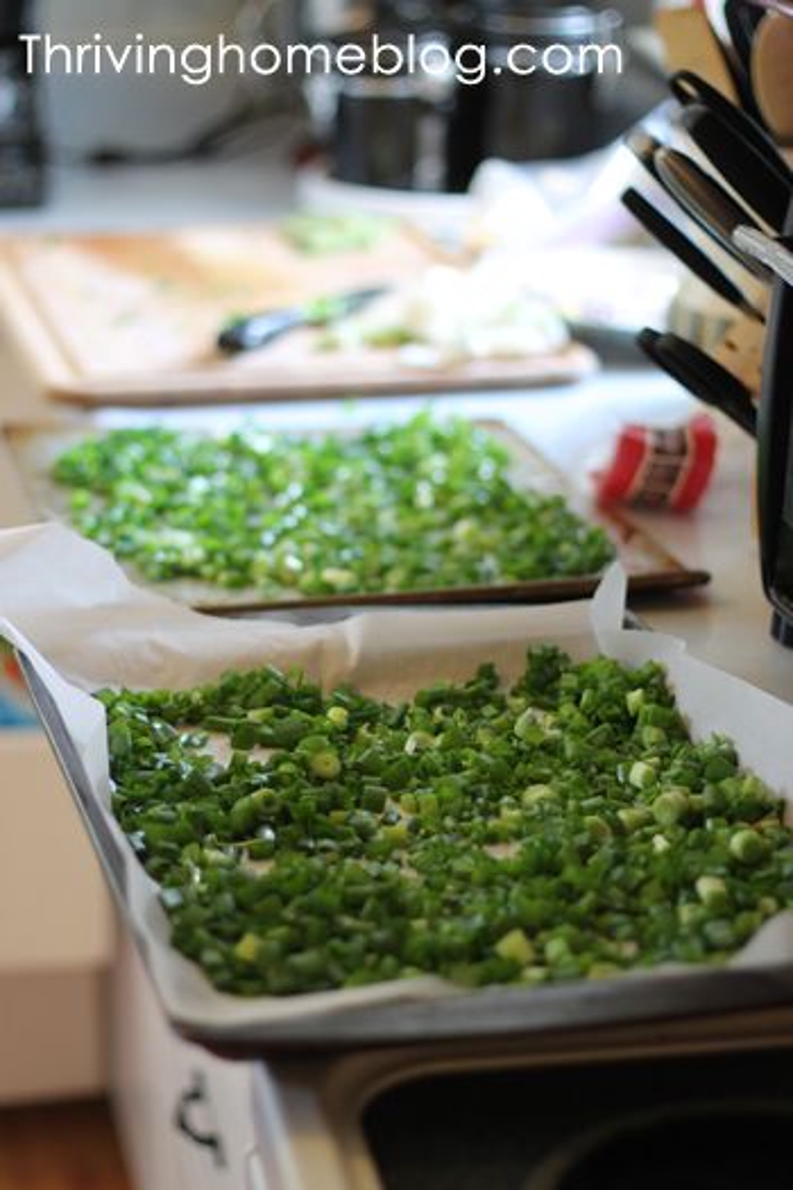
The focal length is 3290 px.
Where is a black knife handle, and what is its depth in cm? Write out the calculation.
Pixel: (687, 252)
Opposite edges: (624, 193), (762, 320)
Apparent span = sqrt((762 - 624)^2 + (320 - 193)^2) = 188 px
Real span: about 11.2 cm
Distance from the camera = focal length * real span / apparent span = 3290 * 11.2 / 188 = 196.0 cm
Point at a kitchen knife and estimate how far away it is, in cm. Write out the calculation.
Pixel: (293, 320)
Opposite edges: (218, 343), (386, 291)
Apparent span = sqrt((386 - 218)^2 + (343 - 291)^2) = 176 px
Real span: about 13.3 cm
Distance from the camera = focal length * real span / apparent span = 3290 * 13.3 / 176 = 248.6 cm
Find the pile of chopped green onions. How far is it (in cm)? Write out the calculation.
Pixel: (325, 508)
Opposite edges: (57, 481), (606, 536)
Apparent span = sqrt((606 - 57)^2 + (536 - 481)^2) = 552 px
Real span: about 35.8 cm
Distance from the camera = focal length * real span / apparent span = 3290 * 35.8 / 552 = 213.4 cm
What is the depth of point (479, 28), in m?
2.85
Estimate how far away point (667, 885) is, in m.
1.65
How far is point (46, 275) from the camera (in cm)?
265.6
